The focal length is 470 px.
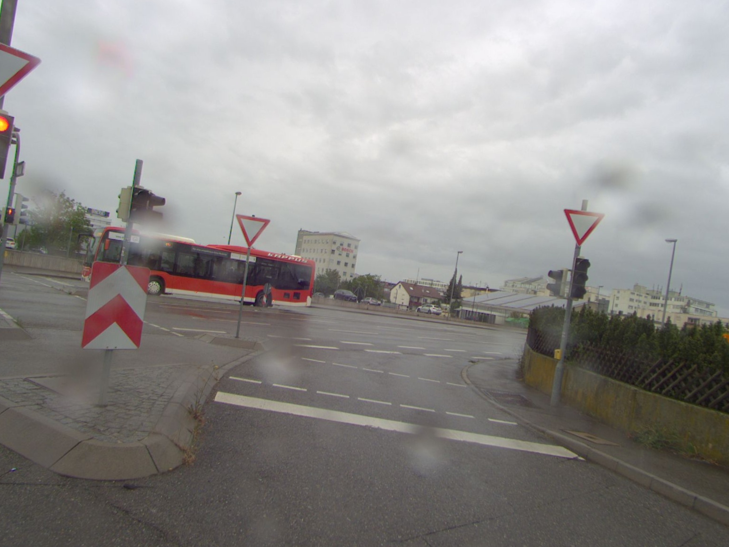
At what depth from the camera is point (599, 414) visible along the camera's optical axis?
8.85 metres

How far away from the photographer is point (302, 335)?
1651cm

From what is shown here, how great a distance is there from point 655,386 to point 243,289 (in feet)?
70.2

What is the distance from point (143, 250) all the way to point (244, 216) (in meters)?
15.9

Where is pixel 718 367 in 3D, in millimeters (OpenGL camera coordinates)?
(5219, -1333, -6812)

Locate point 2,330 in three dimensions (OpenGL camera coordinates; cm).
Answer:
(-589, -90, -757)

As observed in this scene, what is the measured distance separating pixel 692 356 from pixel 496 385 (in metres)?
5.40

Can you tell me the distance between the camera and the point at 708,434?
6.61 m

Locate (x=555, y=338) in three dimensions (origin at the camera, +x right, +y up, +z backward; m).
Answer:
(4.86, -1.60, -11.82)

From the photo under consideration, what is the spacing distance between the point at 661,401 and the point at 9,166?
10.2m

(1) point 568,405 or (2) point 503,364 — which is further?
(2) point 503,364

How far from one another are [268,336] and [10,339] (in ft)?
24.4

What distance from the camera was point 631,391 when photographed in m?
7.98

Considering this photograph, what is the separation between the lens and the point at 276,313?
2445cm

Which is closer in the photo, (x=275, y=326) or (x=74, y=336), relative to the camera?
(x=74, y=336)

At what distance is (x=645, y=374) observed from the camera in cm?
788

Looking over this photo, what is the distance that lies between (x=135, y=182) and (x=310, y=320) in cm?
1582

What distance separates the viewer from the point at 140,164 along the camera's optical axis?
27.4 feet

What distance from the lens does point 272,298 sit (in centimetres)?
2691

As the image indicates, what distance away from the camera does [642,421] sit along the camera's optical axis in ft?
25.0

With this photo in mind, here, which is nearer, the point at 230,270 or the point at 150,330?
the point at 150,330

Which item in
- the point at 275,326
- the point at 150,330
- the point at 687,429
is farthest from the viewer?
the point at 275,326

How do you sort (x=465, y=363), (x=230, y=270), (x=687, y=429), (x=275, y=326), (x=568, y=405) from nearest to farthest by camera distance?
(x=687, y=429)
(x=568, y=405)
(x=465, y=363)
(x=275, y=326)
(x=230, y=270)
